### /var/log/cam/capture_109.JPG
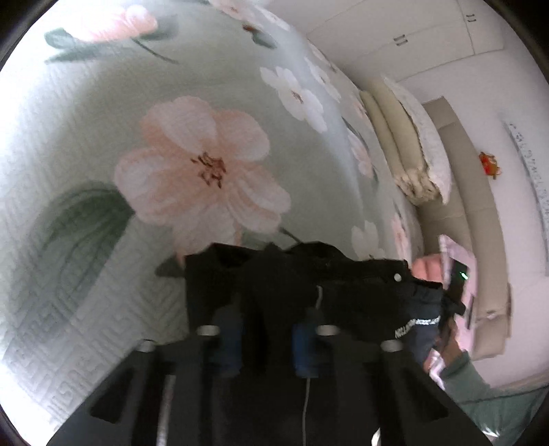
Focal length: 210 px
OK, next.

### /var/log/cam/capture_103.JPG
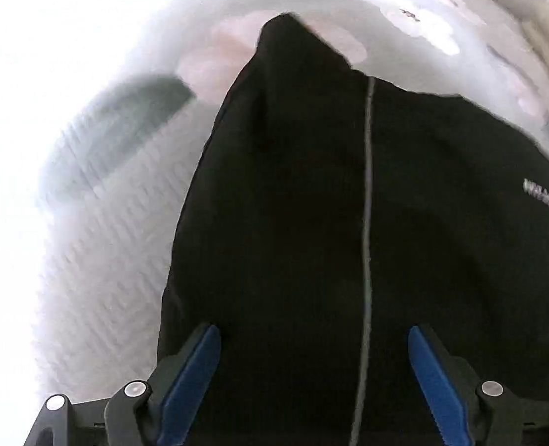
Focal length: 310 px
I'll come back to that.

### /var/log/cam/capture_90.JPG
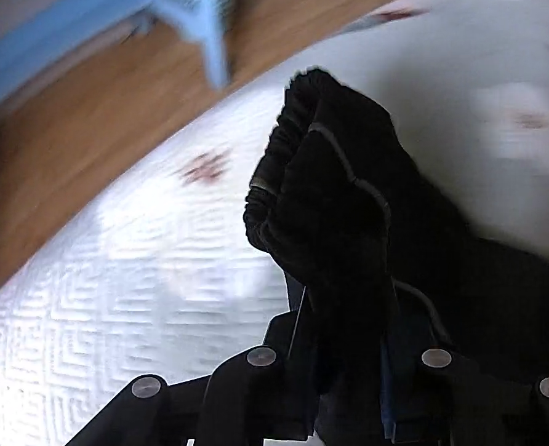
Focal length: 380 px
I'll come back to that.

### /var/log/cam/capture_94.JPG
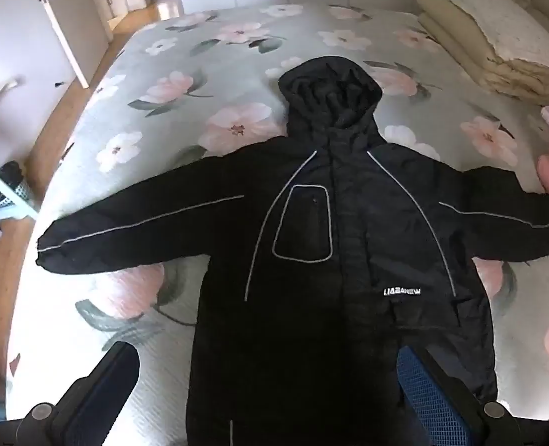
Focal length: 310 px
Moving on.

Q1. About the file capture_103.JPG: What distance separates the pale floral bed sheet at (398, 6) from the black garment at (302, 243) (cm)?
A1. Around 48.2 centimetres

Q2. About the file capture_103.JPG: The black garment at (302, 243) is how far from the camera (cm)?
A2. Around 13.7 centimetres

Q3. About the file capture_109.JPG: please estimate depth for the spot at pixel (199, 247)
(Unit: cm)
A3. Around 18.0 centimetres

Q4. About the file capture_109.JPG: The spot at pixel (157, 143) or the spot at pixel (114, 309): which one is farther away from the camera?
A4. The spot at pixel (157, 143)

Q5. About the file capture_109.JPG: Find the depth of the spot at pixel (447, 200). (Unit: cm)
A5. Around 93.0 centimetres

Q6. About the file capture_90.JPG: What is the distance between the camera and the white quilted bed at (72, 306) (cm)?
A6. Around 23.6 centimetres

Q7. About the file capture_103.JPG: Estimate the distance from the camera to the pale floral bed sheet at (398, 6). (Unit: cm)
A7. Around 38.3 centimetres

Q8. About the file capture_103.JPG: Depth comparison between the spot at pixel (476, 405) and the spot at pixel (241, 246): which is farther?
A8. The spot at pixel (241, 246)

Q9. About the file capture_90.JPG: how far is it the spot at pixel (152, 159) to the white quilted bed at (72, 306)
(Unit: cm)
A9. Around 13.0 centimetres

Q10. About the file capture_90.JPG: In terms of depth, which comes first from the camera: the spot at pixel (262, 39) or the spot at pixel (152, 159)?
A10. The spot at pixel (152, 159)

